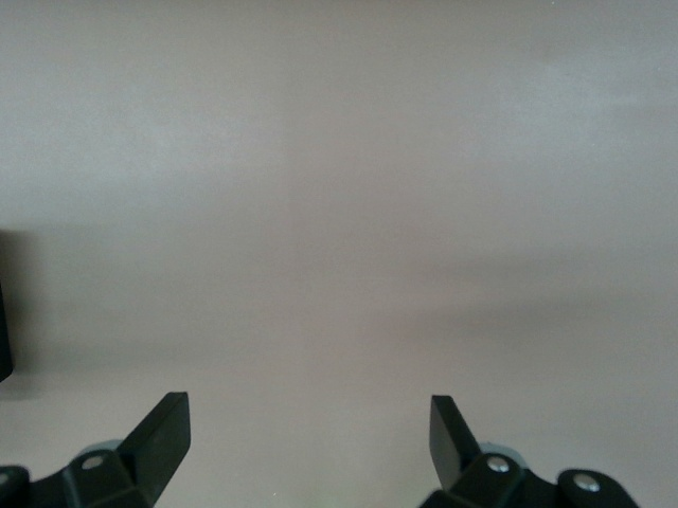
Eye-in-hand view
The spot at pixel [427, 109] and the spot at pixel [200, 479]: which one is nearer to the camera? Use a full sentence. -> Between the spot at pixel [427, 109] and the spot at pixel [200, 479], the one closer to the camera is the spot at pixel [427, 109].
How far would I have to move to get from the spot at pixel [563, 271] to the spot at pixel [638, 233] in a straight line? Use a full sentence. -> Measured point to point, the spot at pixel [563, 271] and the spot at pixel [638, 233] are 4.7 inches apart.
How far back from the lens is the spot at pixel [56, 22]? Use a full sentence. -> The z-distance from the camera to the spot at pixel [56, 22] is 21.0 inches.
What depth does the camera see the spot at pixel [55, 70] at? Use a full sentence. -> In this image, the depth of the spot at pixel [55, 70] is roughly 21.4 inches.
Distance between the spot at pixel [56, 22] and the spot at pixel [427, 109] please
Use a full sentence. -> A string stretched from the spot at pixel [56, 22] to the spot at pixel [427, 109] would measure 19.8 inches.
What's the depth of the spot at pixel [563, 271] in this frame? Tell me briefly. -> The depth of the spot at pixel [563, 271] is 23.5 inches.
